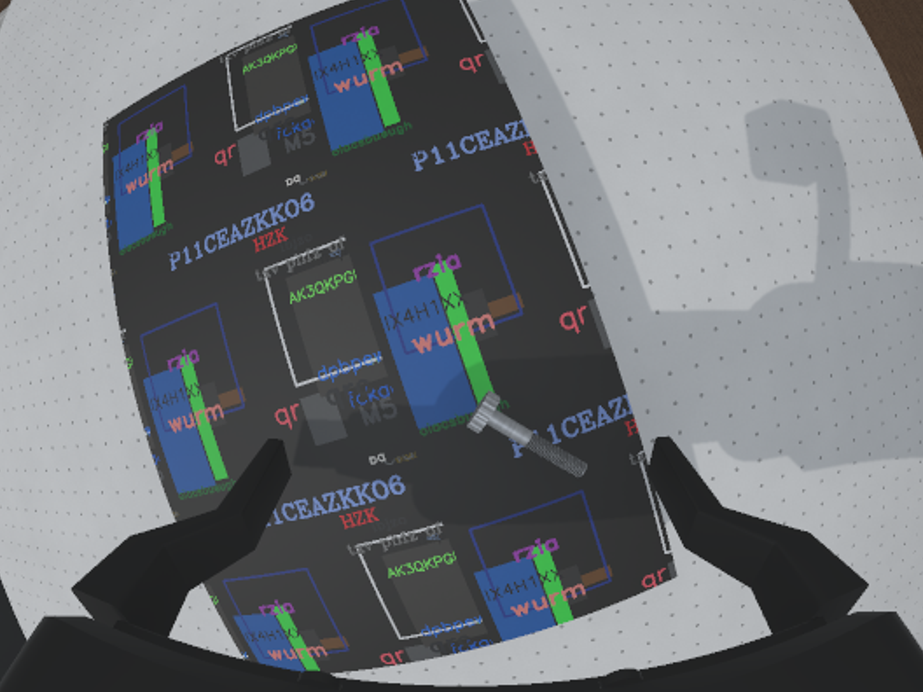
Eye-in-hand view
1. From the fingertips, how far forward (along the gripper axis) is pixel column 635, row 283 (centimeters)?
Something like 5 cm.
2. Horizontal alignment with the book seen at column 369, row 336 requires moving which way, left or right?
The book seen at column 369, row 336? left.
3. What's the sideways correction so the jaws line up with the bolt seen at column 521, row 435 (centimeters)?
Roughly 1 cm to the right.
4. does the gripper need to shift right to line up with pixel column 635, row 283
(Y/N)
Y
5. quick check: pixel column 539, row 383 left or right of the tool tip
Right, judging by the image.
